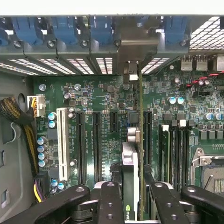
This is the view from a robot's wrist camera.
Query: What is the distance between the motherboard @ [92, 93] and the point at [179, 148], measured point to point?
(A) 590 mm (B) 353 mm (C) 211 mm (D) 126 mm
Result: (D)
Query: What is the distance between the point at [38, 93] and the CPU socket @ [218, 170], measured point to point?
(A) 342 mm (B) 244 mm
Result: (B)
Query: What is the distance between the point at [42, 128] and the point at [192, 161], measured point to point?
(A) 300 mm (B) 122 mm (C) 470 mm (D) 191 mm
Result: (D)
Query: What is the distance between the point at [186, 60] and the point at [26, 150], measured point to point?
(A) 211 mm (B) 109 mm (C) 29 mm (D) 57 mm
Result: (A)
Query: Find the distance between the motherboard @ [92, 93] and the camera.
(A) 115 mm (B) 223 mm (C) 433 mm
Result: (B)
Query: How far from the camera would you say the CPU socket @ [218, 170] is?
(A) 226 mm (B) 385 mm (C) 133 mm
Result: (A)
